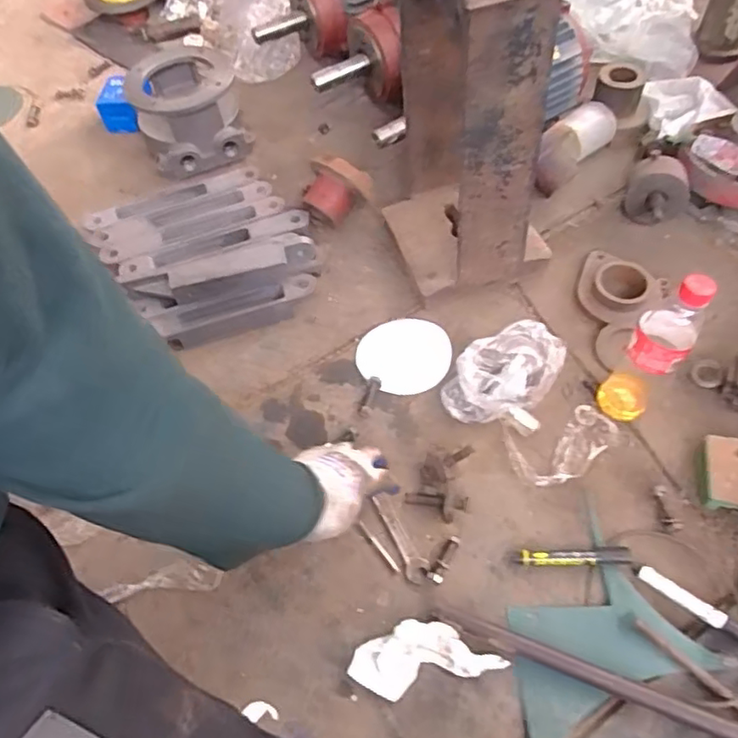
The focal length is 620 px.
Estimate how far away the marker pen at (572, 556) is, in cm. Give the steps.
Edges: (511, 558), (630, 555)
True size parallel to the image plane ≈ 13.6 cm
Apparent size = √((630 - 511)² + (558 - 555)²) = 119 px
Distance = focal length · true size / apparent size = 620 · 13.6 / 119 = 70.9 cm
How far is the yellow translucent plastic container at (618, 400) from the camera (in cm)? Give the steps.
Edges: (595, 397), (647, 396)
True size parallel to the image plane ≈ 6.8 cm
Apparent size = √((647 - 595)² + (397 - 396)²) = 52 px
Distance = focal length · true size / apparent size = 620 · 6.8 / 52 = 81.1 cm
